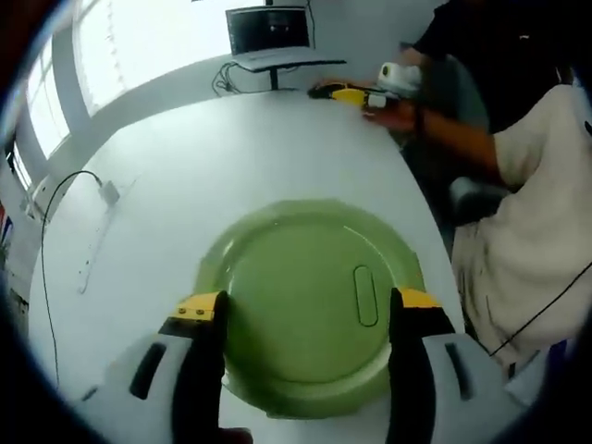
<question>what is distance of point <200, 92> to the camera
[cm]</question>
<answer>94.1 cm</answer>
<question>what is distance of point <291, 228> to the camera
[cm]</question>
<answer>14.9 cm</answer>
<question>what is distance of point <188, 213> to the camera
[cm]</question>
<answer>25.2 cm</answer>
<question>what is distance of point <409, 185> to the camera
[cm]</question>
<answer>28.0 cm</answer>
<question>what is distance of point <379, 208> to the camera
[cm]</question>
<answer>25.2 cm</answer>
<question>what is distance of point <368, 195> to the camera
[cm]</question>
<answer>26.7 cm</answer>
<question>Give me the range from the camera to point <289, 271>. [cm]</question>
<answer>12.9 cm</answer>
